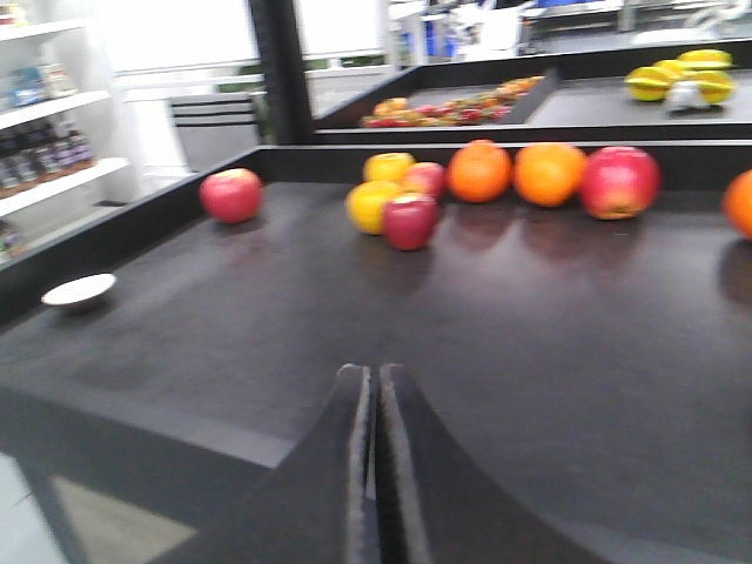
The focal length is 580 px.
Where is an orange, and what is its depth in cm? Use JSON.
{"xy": [549, 169], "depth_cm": 83.2}
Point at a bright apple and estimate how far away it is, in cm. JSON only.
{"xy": [619, 187], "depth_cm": 75.7}
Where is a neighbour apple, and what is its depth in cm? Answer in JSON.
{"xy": [411, 214], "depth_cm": 77.3}
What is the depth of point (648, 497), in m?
0.395
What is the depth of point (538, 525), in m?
0.066
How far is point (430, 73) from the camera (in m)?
1.839
